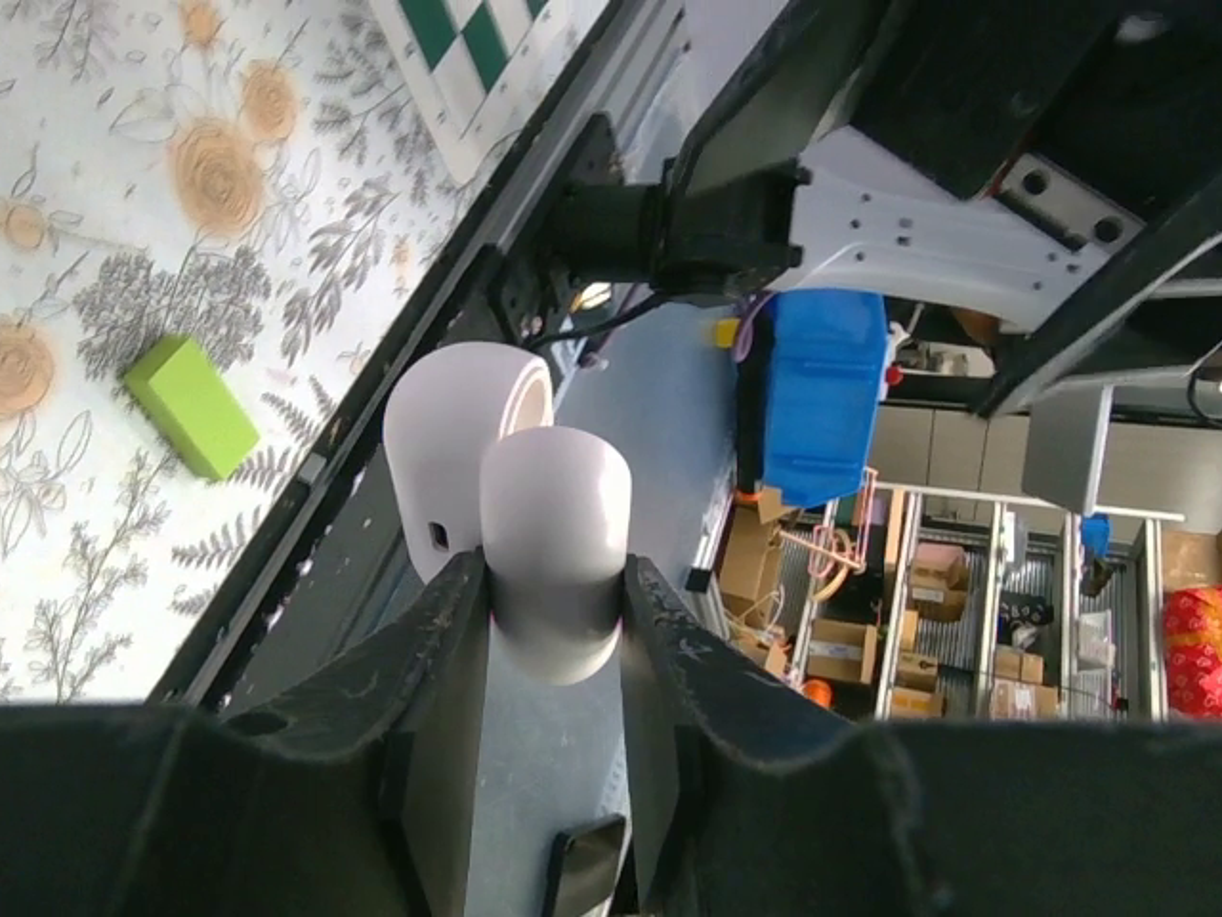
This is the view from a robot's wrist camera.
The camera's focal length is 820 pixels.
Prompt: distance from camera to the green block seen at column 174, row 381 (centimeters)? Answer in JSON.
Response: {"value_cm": 28.0}

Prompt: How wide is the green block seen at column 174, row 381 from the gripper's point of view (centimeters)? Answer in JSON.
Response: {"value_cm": 2.6}

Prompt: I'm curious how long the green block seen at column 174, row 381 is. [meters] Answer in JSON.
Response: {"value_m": 0.052}

